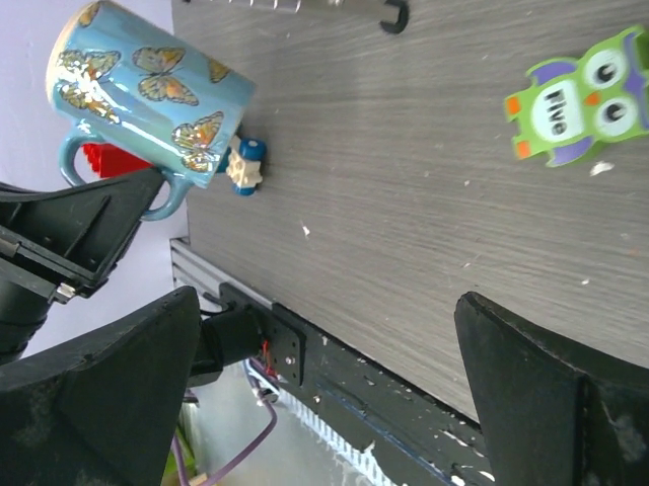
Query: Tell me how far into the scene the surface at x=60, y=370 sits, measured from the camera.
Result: About 8.1 cm.
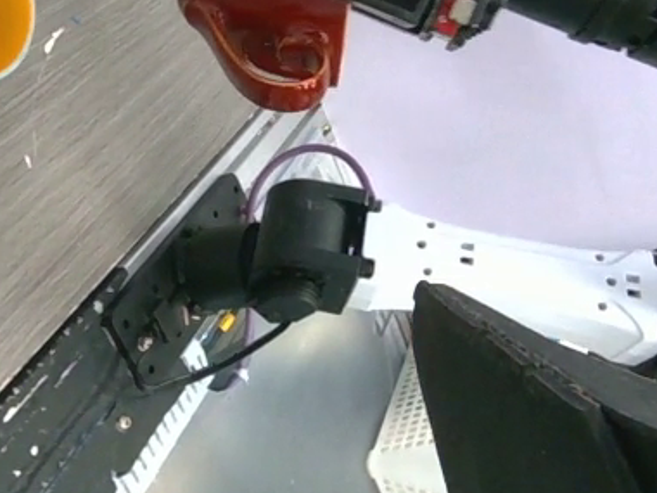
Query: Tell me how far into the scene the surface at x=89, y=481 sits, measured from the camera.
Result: About 46.1 cm.
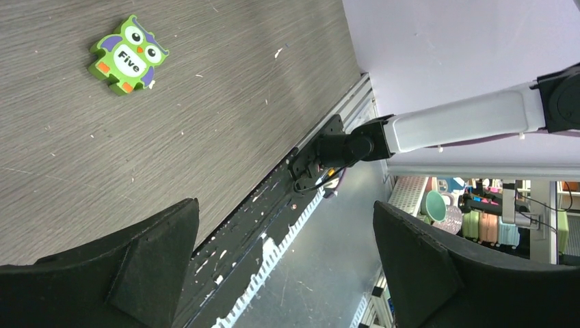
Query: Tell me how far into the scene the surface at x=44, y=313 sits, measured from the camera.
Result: About 5.8 cm.
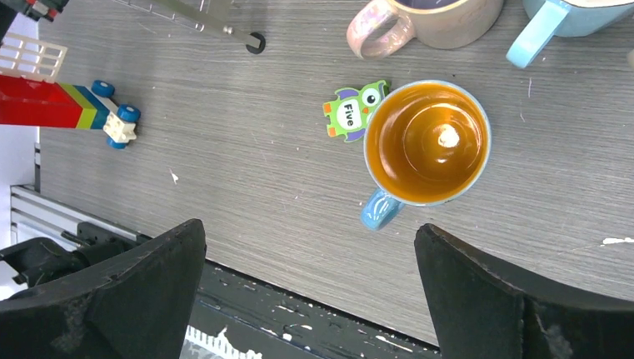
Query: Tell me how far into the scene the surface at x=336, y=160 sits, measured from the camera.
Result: About 39.7 cm.
